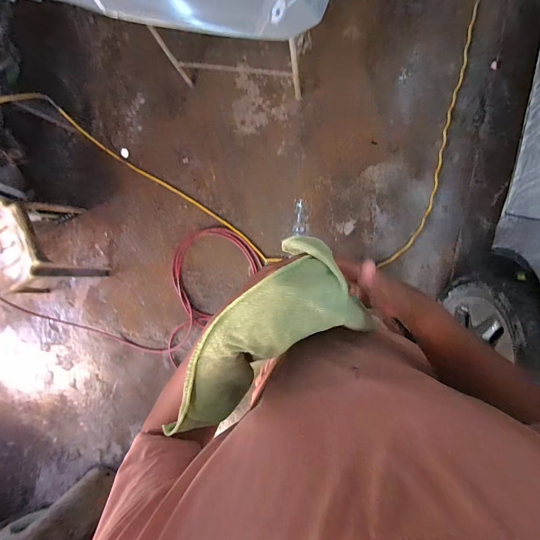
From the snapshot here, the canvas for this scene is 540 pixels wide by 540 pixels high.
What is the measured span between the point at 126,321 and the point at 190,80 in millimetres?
1333

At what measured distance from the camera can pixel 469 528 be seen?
19.0 centimetres

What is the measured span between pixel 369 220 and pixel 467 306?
0.571 metres

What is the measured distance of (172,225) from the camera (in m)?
1.641

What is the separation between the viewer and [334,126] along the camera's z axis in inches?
64.00

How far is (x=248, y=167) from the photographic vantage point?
1567 mm

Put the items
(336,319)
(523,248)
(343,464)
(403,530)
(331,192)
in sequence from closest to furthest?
(403,530)
(343,464)
(336,319)
(523,248)
(331,192)

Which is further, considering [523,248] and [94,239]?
[94,239]

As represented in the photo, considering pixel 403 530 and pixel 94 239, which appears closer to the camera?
pixel 403 530

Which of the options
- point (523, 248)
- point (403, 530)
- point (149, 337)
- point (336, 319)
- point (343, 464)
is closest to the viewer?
point (403, 530)

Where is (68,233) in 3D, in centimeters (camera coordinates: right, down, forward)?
(-113.7, -20.4, 170.8)

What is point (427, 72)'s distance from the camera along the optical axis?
1.503 meters

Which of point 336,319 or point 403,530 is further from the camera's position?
point 336,319

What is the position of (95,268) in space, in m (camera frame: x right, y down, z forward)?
(-0.979, -0.007, 1.705)

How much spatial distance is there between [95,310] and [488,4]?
8.284 ft

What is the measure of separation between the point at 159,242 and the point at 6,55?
1.041m

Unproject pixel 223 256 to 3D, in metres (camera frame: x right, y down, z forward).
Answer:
(-0.239, -0.067, 1.550)

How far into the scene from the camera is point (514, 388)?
14.22 inches

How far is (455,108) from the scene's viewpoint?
1479 mm

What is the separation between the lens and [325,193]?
1516mm

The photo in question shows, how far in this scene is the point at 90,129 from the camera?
5.746 ft

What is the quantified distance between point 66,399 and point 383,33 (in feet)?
8.695

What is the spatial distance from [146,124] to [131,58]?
0.337m
